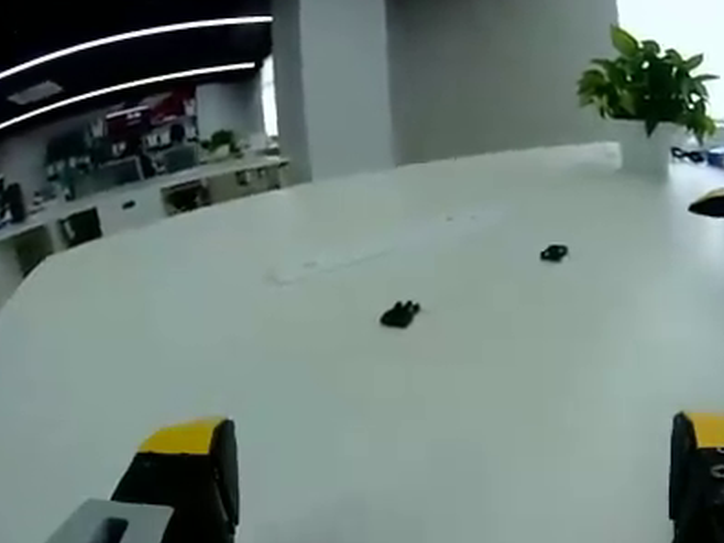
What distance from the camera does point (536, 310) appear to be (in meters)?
0.25

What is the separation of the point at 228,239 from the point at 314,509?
1.561 feet

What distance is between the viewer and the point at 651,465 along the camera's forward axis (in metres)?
0.10

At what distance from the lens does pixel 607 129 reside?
1.95m

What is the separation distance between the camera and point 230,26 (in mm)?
4418

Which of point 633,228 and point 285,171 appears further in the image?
point 285,171

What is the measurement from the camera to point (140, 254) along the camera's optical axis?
55.4 centimetres

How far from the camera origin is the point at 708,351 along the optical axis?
0.506 ft

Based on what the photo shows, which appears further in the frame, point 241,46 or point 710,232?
point 241,46

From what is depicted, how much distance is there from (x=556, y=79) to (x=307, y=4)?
5.862 feet

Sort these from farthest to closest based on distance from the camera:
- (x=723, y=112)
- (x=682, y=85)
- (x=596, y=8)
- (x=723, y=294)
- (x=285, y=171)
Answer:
(x=285, y=171)
(x=596, y=8)
(x=723, y=112)
(x=682, y=85)
(x=723, y=294)

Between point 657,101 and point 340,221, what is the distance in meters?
0.72

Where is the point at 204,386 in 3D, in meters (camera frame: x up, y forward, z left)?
(-0.068, 0.212, 0.096)

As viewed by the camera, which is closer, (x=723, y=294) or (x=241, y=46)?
(x=723, y=294)

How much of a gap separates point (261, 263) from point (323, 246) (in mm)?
75

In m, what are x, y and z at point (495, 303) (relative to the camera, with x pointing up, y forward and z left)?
(-0.024, 0.268, -0.096)

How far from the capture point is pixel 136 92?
420.8cm

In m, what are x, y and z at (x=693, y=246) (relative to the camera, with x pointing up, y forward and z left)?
(0.019, 0.289, -0.333)

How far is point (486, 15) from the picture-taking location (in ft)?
7.95

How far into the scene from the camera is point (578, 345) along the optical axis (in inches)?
7.84

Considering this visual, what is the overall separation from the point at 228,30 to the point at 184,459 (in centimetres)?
585.3

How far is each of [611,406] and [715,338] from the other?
104mm

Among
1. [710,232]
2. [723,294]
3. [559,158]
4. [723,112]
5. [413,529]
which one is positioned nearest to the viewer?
[413,529]
